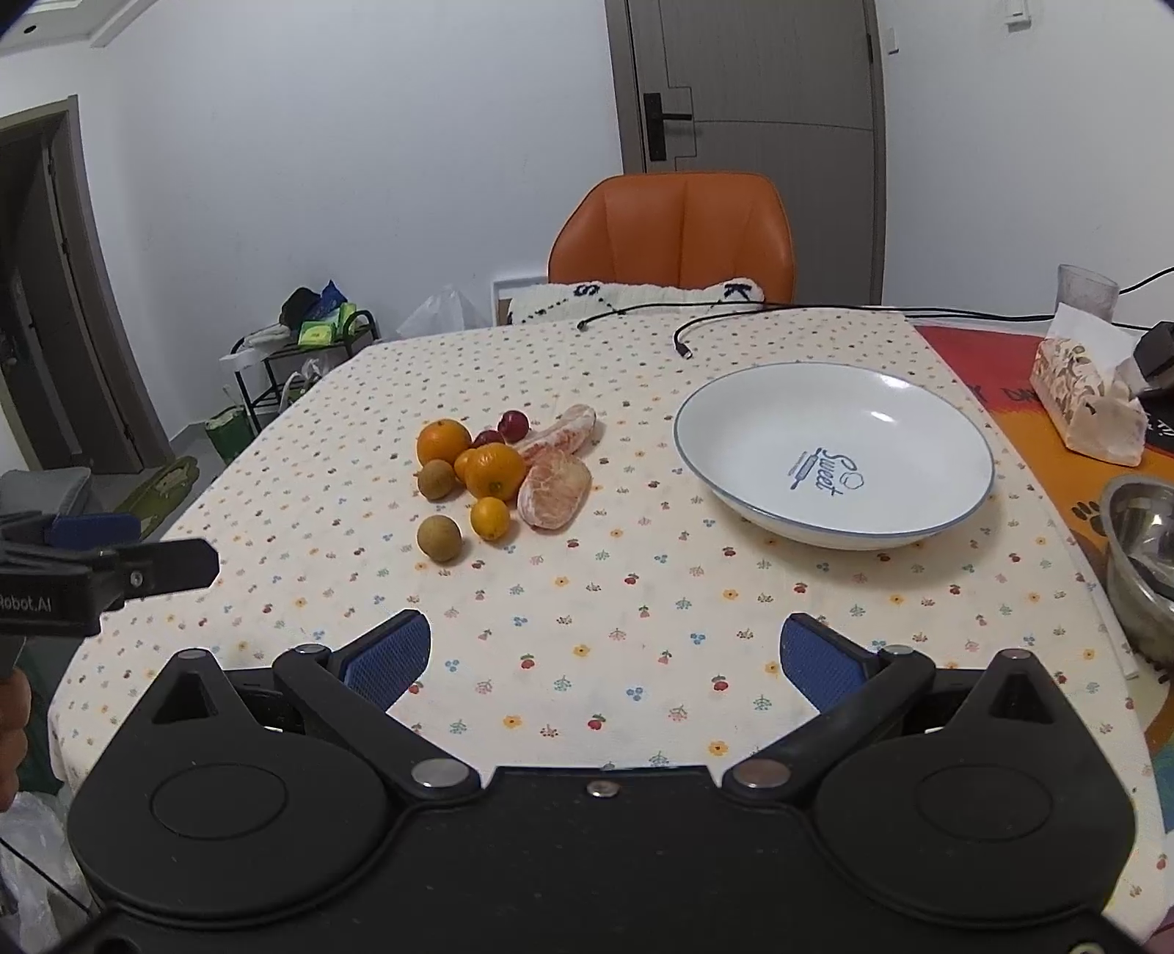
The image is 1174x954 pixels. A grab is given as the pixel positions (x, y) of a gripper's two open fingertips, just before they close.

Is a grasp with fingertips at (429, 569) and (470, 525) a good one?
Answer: No

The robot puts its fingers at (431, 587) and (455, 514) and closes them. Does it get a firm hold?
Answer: Yes

